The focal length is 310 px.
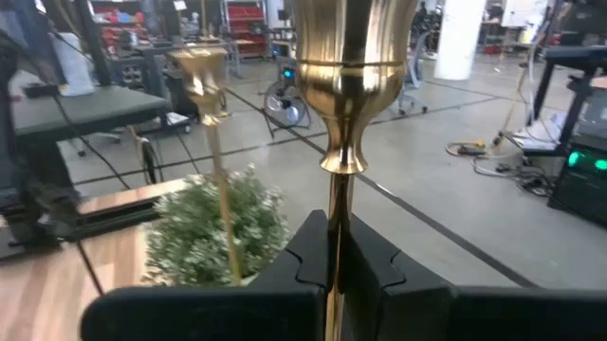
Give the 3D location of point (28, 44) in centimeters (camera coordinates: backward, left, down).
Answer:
(-65.1, 58.1, -27.0)

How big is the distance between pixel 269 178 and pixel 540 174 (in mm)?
2194

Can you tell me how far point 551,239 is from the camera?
6.109 feet

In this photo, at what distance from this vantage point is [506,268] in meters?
1.66

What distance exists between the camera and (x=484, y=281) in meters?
1.59

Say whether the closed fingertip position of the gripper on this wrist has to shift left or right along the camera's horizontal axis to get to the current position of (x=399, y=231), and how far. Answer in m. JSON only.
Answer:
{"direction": "right", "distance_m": 0.603}

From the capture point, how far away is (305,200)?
7.651 ft

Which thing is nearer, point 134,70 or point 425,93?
point 134,70

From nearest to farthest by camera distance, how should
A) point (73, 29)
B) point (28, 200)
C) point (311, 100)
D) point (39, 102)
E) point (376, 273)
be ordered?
point (376, 273) < point (311, 100) < point (28, 200) < point (39, 102) < point (73, 29)

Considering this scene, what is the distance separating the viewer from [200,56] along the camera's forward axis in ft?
0.59

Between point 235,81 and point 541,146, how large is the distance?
438.0cm

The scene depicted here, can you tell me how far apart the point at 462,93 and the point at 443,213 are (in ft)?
11.53

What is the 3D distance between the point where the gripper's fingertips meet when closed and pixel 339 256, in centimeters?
1.9

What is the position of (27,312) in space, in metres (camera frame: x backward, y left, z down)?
(-0.464, 0.417, 0.211)

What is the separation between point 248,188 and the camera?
1.291ft

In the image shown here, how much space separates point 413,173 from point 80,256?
2.50m

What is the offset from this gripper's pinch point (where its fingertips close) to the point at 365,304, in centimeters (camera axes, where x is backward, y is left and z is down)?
(3.9, -0.4, 1.2)

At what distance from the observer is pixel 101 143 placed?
3453mm

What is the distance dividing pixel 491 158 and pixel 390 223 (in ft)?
4.90

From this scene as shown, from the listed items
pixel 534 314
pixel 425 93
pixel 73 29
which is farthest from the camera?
pixel 425 93

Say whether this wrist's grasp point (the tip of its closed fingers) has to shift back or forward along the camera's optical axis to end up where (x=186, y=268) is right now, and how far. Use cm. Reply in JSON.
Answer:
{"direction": "forward", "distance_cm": 23.2}

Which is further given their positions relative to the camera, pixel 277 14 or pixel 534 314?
pixel 277 14

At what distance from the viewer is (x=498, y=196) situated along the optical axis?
2.30 metres

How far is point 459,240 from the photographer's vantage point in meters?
1.88

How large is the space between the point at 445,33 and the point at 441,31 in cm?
7.8

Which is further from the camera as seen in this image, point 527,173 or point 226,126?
point 226,126

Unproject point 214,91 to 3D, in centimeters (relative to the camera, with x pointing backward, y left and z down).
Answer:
(-19.1, 5.5, -5.0)
